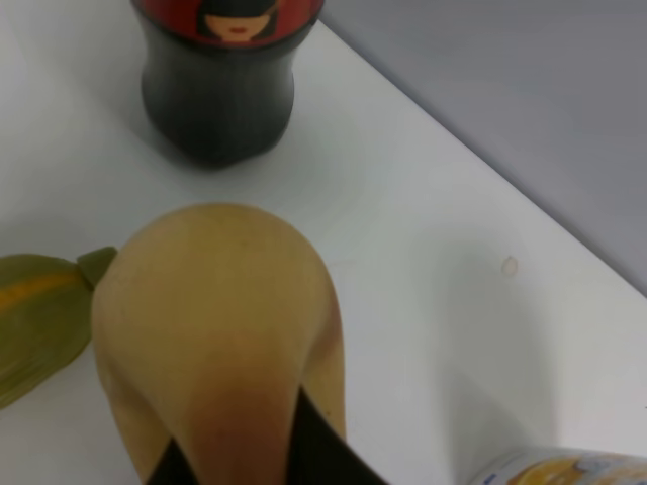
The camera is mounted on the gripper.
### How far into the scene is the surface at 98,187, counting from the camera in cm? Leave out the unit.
29.0

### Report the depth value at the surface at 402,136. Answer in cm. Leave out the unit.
31.7

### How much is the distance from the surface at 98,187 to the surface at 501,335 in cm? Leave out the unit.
20.4

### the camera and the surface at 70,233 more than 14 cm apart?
yes

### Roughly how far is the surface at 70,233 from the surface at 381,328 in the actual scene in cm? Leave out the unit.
15.1

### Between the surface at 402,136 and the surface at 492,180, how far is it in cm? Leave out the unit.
5.1

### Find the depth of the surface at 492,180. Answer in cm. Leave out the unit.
31.5

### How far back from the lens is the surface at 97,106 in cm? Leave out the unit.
29.7

